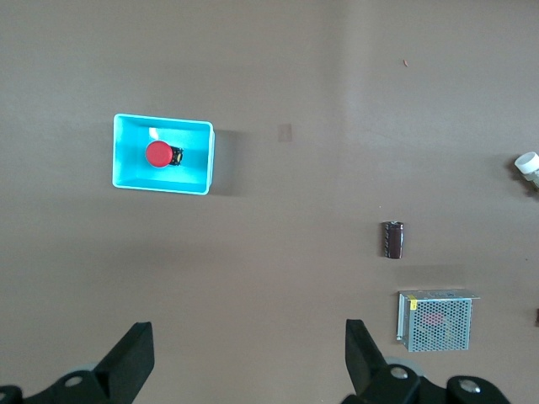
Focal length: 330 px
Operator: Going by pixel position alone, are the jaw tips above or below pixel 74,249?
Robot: In the shot, the jaw tips are below pixel 74,249.
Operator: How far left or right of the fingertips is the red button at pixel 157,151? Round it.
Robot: 0.16 m to the left to line up with the red button at pixel 157,151.
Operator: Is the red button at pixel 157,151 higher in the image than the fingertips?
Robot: Yes.
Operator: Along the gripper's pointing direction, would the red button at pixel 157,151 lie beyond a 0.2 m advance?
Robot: Yes.
